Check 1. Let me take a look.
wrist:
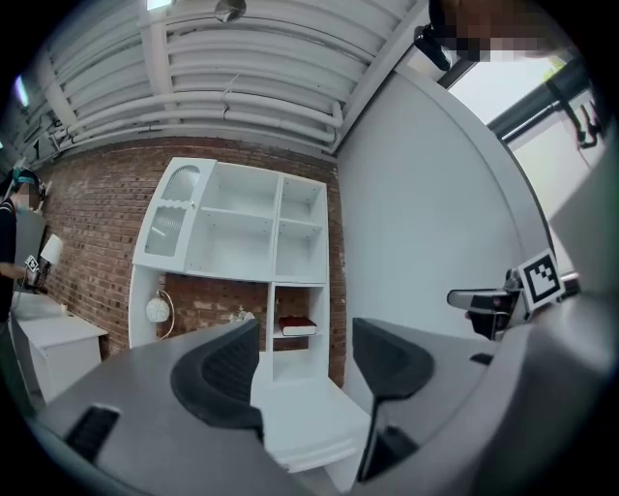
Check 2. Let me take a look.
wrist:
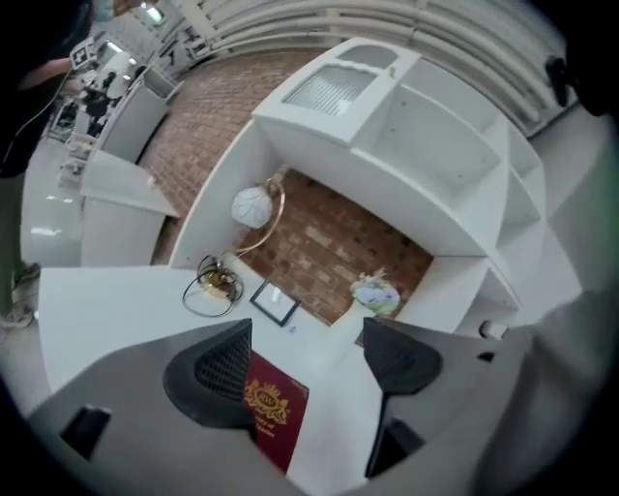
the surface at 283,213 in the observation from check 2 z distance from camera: 0.623 m
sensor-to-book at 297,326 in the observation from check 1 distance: 0.620 m
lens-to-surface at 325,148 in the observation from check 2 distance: 0.310 m
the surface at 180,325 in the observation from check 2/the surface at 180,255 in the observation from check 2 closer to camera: The surface at 180,325 in the observation from check 2
